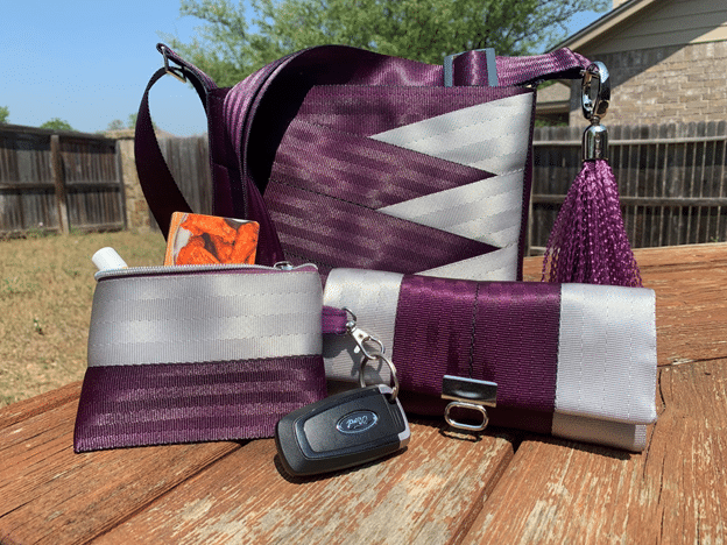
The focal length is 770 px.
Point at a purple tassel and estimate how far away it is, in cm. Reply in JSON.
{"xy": [592, 209], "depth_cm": 54.9}
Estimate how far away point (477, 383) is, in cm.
42.8
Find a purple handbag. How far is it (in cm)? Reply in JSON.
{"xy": [369, 156], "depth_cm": 54.6}
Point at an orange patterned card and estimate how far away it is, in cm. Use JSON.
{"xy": [210, 240], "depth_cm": 51.7}
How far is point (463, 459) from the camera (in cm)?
40.6
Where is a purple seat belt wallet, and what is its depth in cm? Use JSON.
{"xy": [509, 348], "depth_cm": 42.7}
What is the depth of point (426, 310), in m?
0.442
